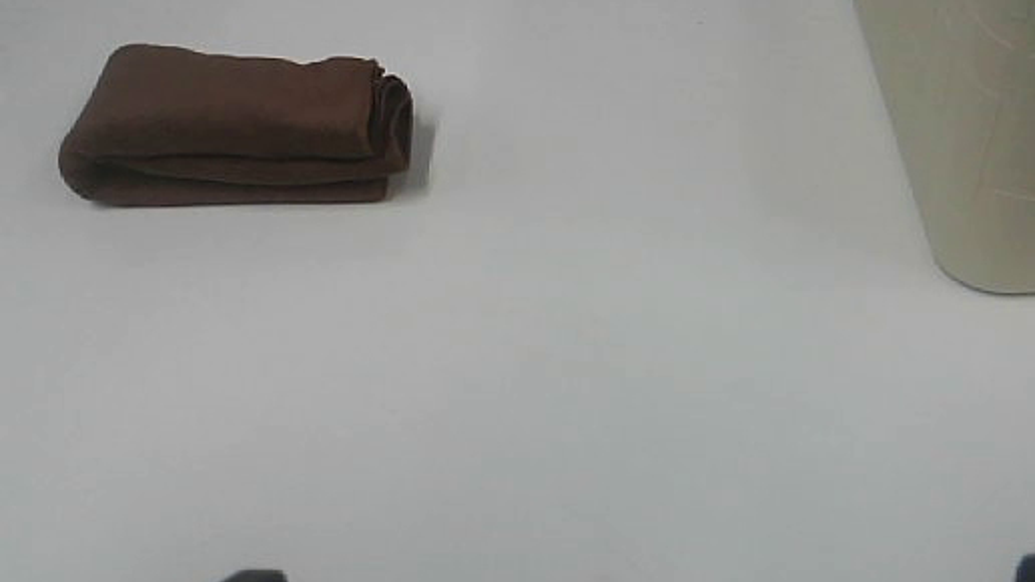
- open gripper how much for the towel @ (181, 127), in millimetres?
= 76
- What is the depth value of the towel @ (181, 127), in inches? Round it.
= 20
